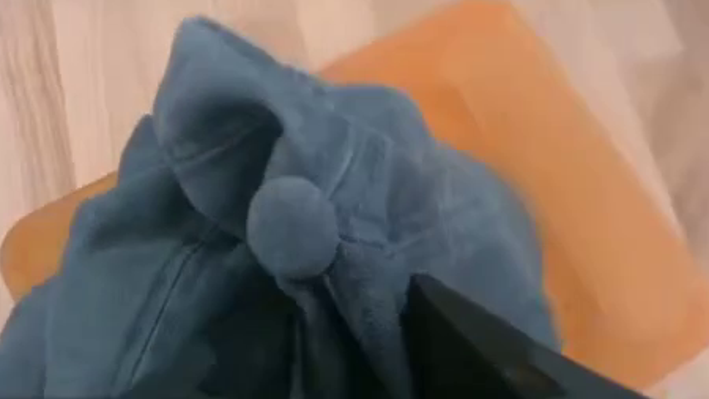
Query: The orange tray @ (593, 204) must be brought in line with the gripper. Does it move left or right in the image?
Result: left
Query: Hey, can you tell me whether the orange tray @ (593, 204) is closer to the camera or farther from it than the blue-grey hat?
Result: farther
Query: If the gripper heads right from where it is now, is it moving toward the blue-grey hat?
Result: no
